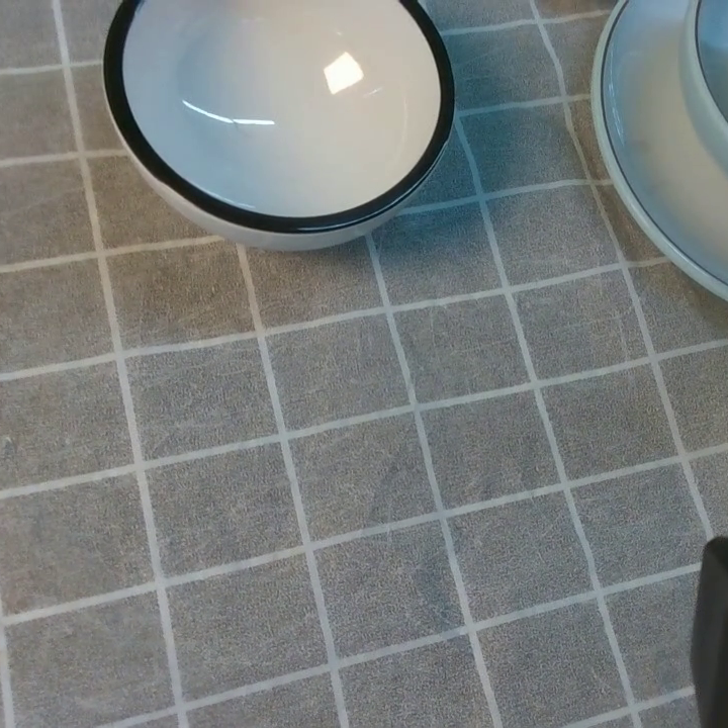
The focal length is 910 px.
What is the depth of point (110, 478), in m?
0.301
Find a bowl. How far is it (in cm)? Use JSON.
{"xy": [280, 99], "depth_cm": 32.6}
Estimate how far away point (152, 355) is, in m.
0.315
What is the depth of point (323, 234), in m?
0.287
